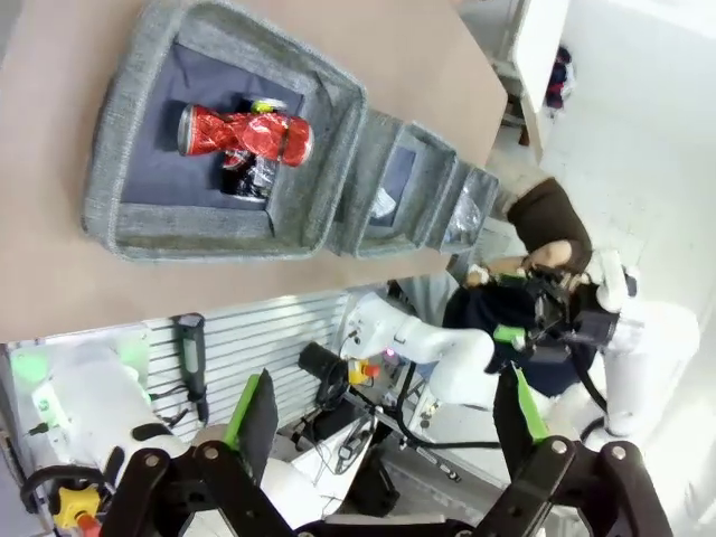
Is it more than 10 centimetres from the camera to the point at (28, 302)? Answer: Yes.
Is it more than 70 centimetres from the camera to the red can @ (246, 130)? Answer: No.
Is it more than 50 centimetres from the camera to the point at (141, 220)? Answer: No.
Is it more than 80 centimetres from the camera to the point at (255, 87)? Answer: No.
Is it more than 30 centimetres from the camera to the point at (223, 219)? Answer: Yes.
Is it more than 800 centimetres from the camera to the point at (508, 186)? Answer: No.
